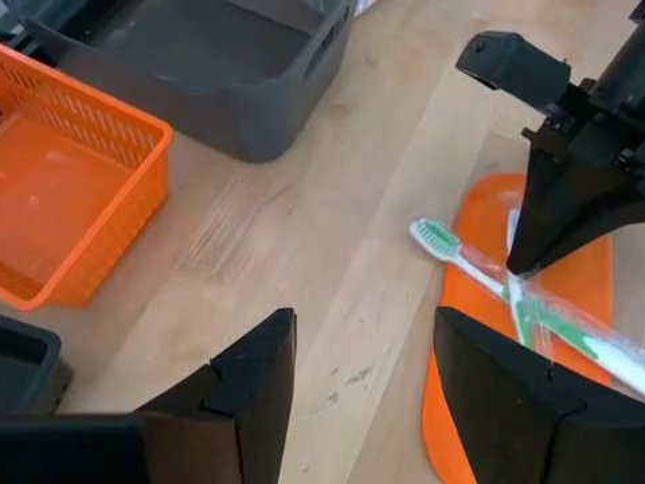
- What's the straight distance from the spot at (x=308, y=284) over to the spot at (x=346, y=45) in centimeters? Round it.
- About 17 centimetres.
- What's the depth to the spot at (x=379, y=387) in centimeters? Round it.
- About 23 centimetres.
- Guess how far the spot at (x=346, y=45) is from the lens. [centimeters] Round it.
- About 30 centimetres.
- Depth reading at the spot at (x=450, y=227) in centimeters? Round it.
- About 27 centimetres.
